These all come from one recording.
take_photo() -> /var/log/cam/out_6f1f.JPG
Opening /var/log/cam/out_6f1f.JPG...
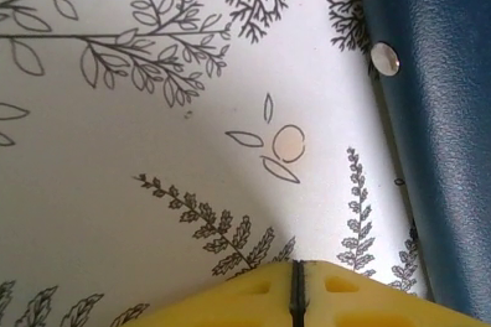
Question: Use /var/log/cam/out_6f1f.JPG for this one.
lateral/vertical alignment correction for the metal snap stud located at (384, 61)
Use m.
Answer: 0.016 to the right; 0.040 up

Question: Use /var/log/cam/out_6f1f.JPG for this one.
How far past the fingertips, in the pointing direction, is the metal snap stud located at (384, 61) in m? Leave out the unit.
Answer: 0.016

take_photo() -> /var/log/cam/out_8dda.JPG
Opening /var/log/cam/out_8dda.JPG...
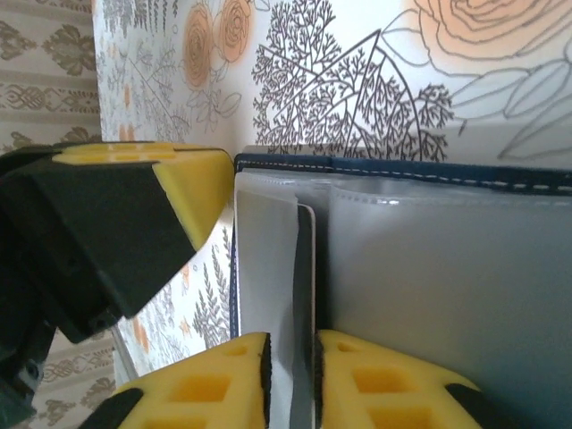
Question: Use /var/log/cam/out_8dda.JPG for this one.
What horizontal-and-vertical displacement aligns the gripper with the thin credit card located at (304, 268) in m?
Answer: 0.003 to the right; 0.020 up

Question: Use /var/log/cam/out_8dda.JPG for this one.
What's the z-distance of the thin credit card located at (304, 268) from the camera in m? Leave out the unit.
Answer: 0.092

